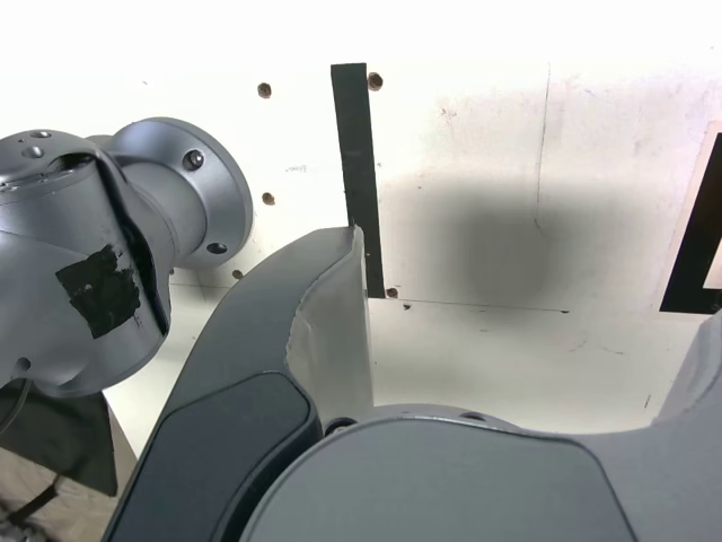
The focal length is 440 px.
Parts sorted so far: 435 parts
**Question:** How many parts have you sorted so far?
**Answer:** I have sorted 435 parts so far.

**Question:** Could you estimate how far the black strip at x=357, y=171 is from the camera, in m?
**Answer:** Roughly 0.263 metres.

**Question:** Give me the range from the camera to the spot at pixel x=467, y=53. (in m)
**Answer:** Roughly 0.218 metres.

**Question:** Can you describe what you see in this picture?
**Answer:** A grey gripper is held over a white surface with black strips and small holes, with part of a grey robot arm on the left.

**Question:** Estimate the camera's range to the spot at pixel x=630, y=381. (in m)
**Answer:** Roughly 0.296 metres.

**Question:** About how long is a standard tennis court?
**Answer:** About 24 metres

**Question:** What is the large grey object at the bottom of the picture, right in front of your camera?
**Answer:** Your own gripper

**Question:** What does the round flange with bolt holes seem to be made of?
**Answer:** Grey metal

